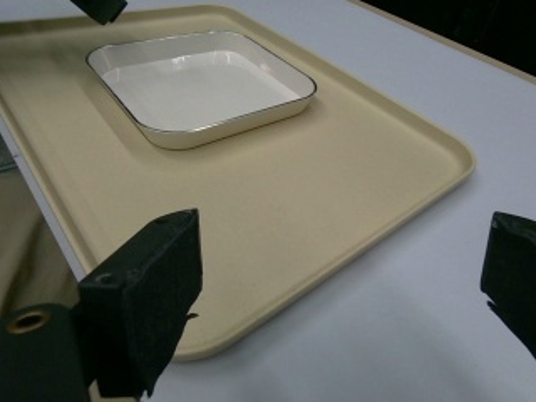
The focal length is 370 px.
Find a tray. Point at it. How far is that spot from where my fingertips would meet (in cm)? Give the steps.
Where the fingertips would meet: pixel (334, 222), depth ≈ 11.2 cm
Tray: pixel (201, 86), depth ≈ 32.2 cm
Forward = object depth - fingertip depth = 32.2 - 11.2 = 21.0 cm
Right of the fingertips ≈ -10.1 cm
Down from the fingertips ≈ -10.8 cm
Straight-line distance = √(forward² + right² + down²) = √(21.0² + (-10.1)² + (-10.8)²) = 25.7 cm
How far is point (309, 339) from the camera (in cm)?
17.1
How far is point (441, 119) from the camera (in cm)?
34.3
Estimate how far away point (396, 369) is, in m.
0.165
